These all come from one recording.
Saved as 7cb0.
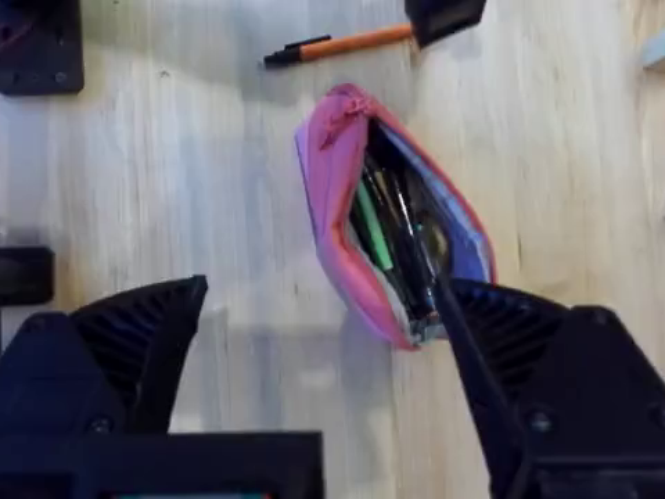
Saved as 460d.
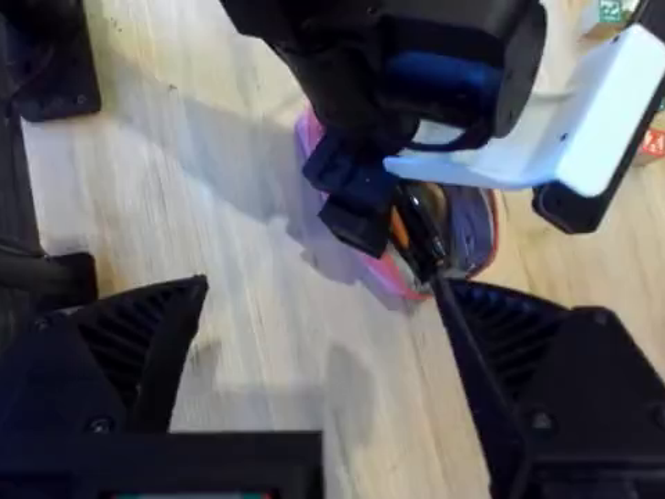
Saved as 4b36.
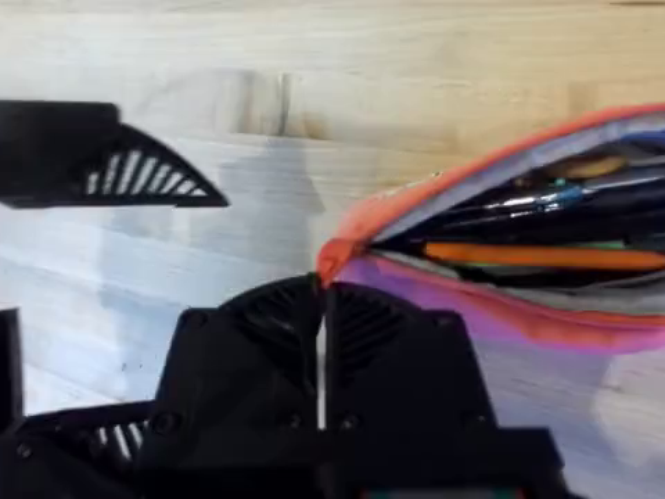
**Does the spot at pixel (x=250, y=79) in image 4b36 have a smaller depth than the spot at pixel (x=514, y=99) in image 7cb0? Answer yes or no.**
yes

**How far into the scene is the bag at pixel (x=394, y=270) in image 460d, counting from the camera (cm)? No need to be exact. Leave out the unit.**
46

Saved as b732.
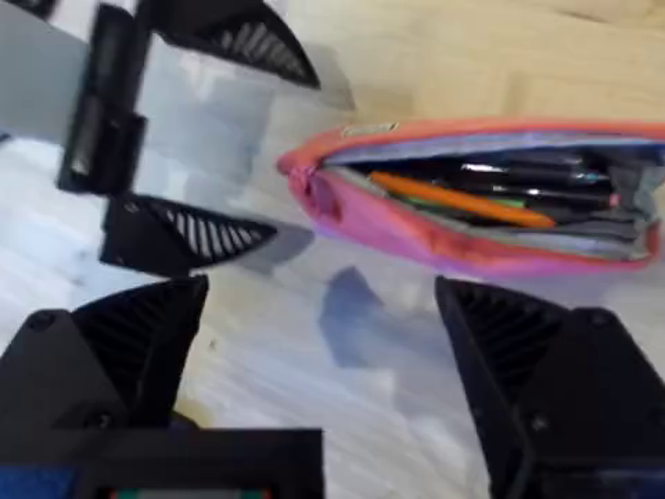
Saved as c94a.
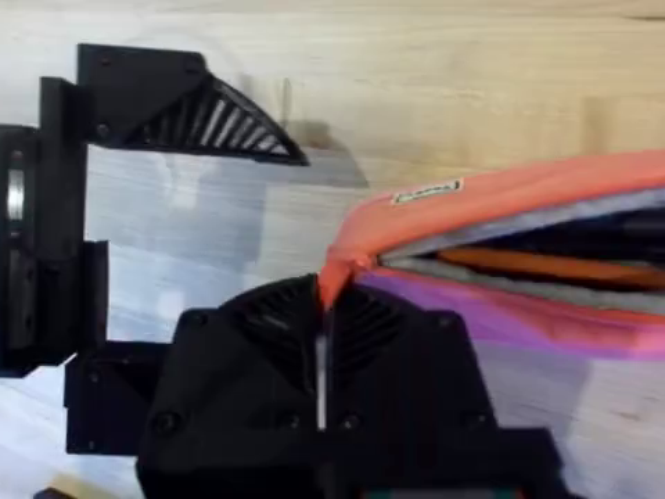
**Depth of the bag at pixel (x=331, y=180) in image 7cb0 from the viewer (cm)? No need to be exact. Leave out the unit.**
39

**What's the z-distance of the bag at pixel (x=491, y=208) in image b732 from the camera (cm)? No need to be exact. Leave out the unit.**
30

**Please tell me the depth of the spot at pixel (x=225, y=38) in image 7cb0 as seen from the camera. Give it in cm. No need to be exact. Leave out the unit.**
44

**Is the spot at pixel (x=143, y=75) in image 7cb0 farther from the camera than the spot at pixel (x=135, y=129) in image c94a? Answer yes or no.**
yes

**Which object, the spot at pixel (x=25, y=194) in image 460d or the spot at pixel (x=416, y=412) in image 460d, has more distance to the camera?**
spot at pixel (x=25, y=194) in image 460d

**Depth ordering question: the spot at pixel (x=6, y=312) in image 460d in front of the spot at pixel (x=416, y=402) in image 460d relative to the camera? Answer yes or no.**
no

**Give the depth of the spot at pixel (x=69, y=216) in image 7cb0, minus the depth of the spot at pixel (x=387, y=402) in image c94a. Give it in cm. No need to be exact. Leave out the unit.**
29

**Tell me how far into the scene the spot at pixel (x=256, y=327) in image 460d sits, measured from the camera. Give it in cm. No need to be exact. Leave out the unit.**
47

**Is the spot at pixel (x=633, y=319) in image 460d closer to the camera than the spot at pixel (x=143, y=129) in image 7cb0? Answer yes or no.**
no

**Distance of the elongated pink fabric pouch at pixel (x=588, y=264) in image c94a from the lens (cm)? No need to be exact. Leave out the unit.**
24

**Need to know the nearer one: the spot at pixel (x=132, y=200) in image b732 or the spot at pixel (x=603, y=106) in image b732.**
spot at pixel (x=132, y=200) in image b732

